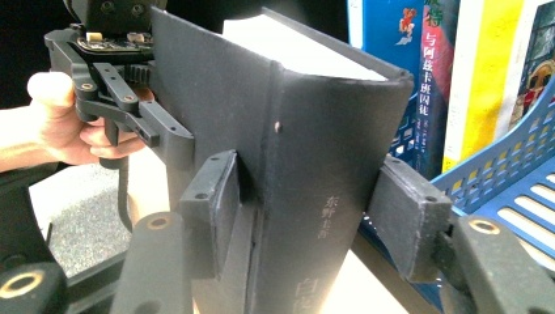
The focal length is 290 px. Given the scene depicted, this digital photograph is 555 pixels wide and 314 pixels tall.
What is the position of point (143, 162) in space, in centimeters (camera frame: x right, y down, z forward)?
(-19.9, 1.0, 42.3)

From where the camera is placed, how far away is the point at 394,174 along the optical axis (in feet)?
0.275

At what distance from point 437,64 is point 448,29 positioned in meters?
0.026

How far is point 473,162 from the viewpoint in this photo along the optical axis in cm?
20.1

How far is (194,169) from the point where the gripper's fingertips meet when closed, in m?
0.065

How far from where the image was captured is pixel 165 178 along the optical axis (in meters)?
0.384

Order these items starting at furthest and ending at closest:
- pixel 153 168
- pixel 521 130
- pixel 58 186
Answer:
pixel 58 186, pixel 153 168, pixel 521 130

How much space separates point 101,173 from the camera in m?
1.636

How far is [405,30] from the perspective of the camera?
0.282 m

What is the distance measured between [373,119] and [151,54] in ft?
0.602

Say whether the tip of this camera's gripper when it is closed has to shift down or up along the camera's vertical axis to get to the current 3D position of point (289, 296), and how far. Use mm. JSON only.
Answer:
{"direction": "down", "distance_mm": 46}

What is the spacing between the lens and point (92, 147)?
23.6cm

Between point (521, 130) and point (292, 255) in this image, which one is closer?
point (292, 255)

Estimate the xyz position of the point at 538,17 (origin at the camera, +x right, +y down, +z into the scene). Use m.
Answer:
(0.194, -0.103, 0.211)

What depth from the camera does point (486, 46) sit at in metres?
0.205

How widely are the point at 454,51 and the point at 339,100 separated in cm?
19.9

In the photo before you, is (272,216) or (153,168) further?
(153,168)

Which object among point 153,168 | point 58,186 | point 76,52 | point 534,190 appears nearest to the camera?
point 76,52

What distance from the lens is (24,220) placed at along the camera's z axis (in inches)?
14.96

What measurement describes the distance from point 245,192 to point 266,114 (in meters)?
0.030

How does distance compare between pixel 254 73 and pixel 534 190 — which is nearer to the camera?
pixel 254 73

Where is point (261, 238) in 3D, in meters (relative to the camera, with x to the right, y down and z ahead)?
(-0.005, 0.026, 0.090)

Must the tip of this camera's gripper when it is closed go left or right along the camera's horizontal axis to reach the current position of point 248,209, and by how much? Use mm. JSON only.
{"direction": "left", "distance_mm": 18}

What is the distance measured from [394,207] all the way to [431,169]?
0.226 meters

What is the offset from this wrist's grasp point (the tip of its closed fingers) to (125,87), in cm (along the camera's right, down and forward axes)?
(-9.7, -4.7, 5.2)

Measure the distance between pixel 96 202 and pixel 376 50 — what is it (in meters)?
1.590

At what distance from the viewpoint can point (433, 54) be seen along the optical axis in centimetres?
21.7
